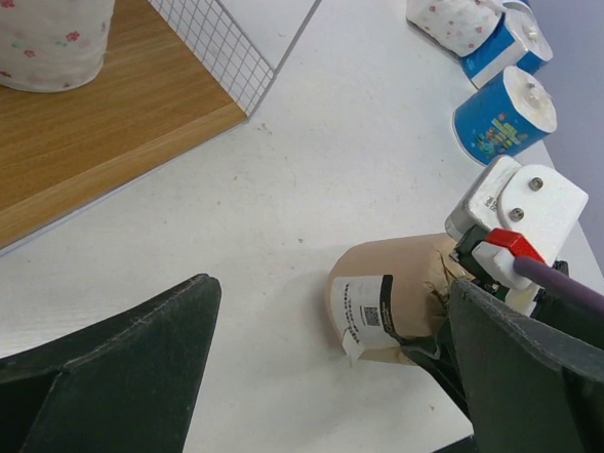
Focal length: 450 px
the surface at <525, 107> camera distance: 57 cm
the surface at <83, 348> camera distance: 9 cm
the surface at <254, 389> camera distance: 36 cm
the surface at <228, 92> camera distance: 47 cm
